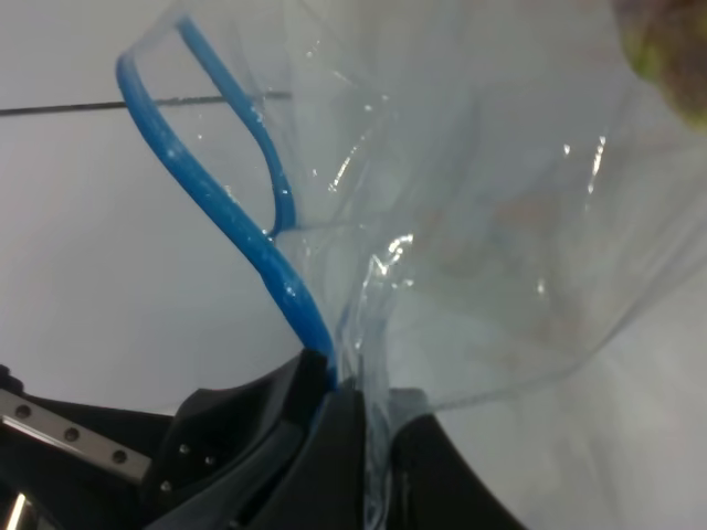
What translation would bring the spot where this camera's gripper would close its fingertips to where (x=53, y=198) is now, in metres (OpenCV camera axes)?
(-0.225, -0.080, 0.380)

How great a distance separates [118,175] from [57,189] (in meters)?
0.04

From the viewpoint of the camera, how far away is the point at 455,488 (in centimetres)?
8.6

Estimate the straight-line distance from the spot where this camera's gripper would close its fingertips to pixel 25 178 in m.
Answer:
0.46

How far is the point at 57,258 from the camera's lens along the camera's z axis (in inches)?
19.53

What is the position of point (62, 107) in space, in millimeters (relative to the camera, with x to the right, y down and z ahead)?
(-218, -118, 506)

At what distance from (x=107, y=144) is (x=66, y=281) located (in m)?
0.11

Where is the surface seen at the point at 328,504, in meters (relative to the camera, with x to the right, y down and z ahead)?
(-0.003, 0.029, 0.081)

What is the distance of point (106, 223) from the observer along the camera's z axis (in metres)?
0.51

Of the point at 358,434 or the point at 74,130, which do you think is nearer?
the point at 358,434

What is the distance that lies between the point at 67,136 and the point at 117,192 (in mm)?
54

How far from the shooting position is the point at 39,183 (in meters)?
0.50

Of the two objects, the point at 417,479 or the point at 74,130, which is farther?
the point at 74,130

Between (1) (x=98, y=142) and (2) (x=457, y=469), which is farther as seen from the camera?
(1) (x=98, y=142)

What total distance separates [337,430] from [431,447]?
1.4cm

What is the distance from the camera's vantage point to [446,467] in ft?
0.30

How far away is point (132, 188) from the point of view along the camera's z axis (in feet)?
1.69

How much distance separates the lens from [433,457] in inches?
3.66

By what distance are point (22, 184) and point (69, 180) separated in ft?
0.10

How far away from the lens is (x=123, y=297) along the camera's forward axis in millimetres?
503

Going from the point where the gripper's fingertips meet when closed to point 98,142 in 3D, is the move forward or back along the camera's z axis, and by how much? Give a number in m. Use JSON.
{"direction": "forward", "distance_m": 0.391}

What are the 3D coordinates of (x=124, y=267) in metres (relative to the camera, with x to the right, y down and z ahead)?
(-0.173, 0.001, 0.506)

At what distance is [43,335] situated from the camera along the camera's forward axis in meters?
0.48
